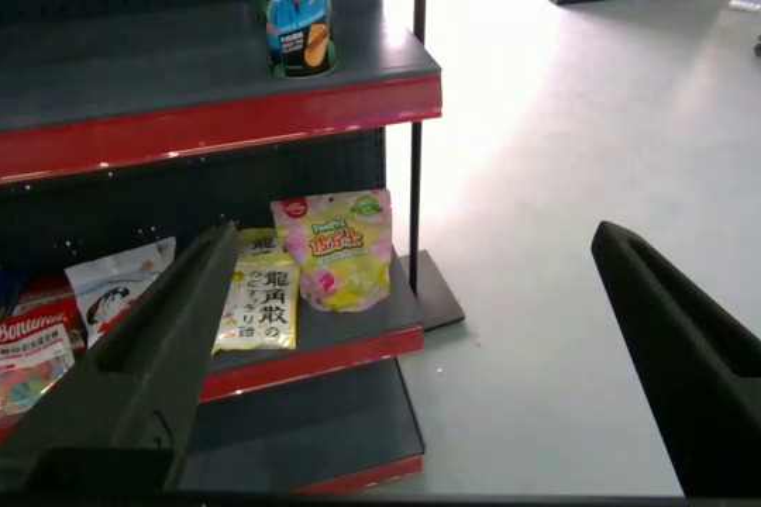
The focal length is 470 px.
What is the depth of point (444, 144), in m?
2.09
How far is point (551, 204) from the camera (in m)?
1.83
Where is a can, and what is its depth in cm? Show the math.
Pixel: (299, 64)
Endpoints: (268, 40), (331, 34)
Size in the image = √((331 - 268)² + (40 - 34)²) = 63 px
Actual size ≈ 5.6 cm
Distance = focal length × actual size / size in the image = 470 × 5.6 / 63 = 41.8 cm
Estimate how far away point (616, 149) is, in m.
2.10
